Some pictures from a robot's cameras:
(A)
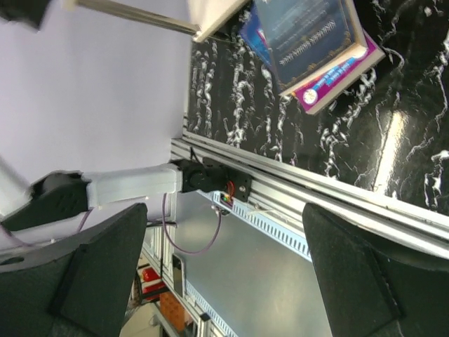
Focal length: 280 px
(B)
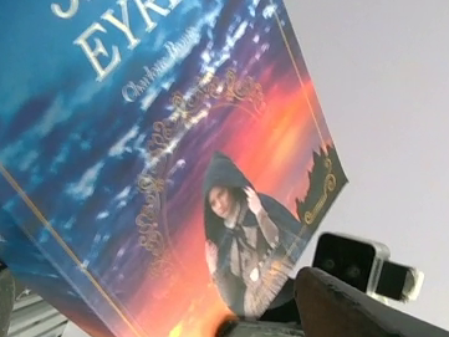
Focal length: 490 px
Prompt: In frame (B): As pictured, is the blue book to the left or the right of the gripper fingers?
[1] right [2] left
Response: 2

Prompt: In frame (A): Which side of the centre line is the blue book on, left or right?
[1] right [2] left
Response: 1

